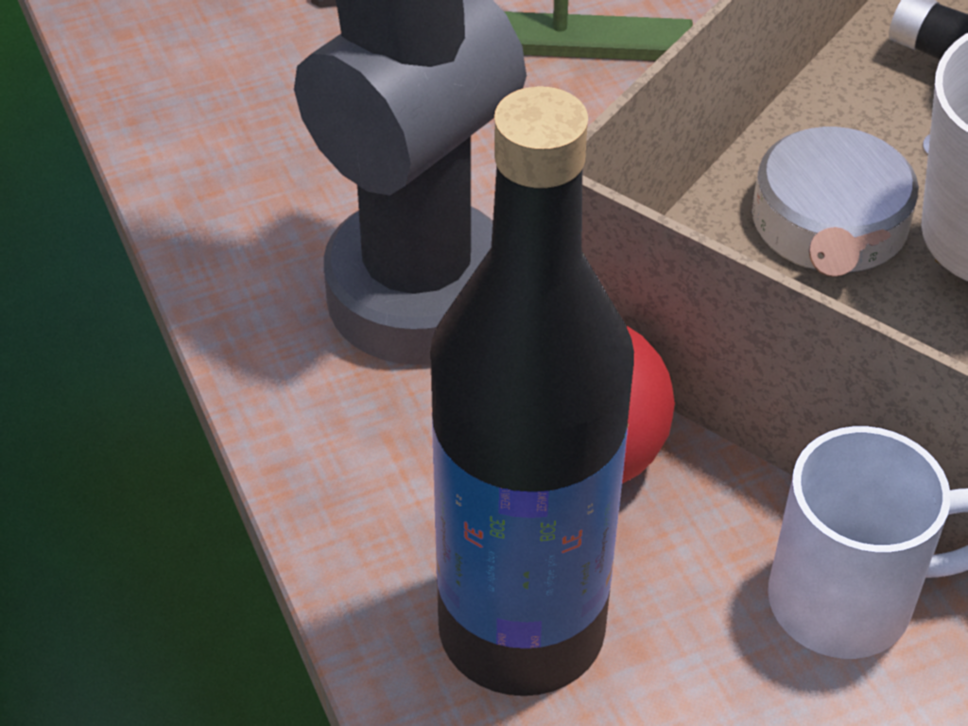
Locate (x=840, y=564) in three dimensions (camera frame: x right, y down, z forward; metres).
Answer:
(0.149, 0.084, 0.727)

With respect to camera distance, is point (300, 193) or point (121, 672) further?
point (121, 672)

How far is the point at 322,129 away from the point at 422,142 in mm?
58

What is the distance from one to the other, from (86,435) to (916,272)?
46.20 inches

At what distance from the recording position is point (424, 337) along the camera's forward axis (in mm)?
869

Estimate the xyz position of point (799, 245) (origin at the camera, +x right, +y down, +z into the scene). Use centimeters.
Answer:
(16.6, -6.2, 91.7)

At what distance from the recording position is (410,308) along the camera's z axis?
86.7 centimetres

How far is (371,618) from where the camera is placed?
790 millimetres

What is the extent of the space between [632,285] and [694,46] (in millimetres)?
138

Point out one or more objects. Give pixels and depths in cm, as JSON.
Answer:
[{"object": "can", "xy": [834, 193], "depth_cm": 91.8}]

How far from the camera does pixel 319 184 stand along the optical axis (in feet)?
3.200

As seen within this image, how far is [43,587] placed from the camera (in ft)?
5.781

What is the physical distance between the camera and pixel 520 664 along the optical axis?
74.4cm

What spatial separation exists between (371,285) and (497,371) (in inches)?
10.70

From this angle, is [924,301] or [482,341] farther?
[924,301]

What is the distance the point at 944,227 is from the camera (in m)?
0.861

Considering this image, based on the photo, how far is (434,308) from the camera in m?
0.867

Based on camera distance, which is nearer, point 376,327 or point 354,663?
point 354,663
